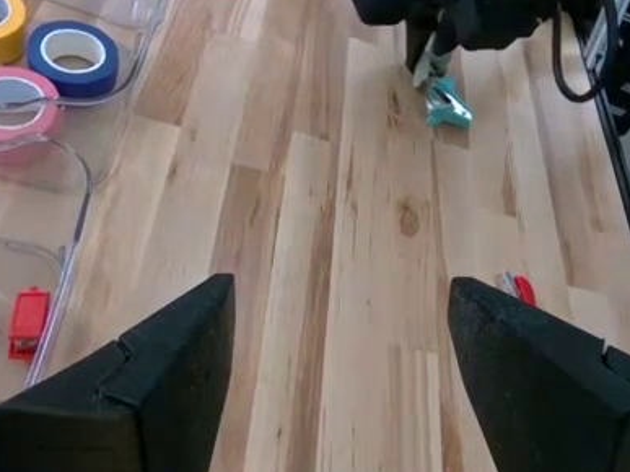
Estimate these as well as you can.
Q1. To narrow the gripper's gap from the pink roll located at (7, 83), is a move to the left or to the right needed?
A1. left

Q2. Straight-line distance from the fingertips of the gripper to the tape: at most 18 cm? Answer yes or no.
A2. no

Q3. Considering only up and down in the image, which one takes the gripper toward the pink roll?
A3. up

